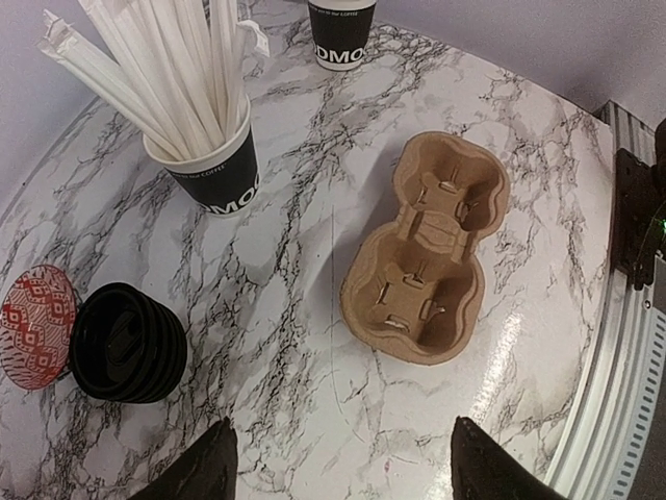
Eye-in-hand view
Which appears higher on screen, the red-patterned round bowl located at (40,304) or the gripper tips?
The red-patterned round bowl located at (40,304).
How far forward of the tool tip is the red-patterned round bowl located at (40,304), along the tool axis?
Approximately 16.2 cm.
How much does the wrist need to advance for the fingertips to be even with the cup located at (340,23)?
Approximately 35.8 cm.
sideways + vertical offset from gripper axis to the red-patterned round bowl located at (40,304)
31.2 cm to the left / 7.0 cm down.
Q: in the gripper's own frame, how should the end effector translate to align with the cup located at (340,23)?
0.1 cm to the left / 18.7 cm up.
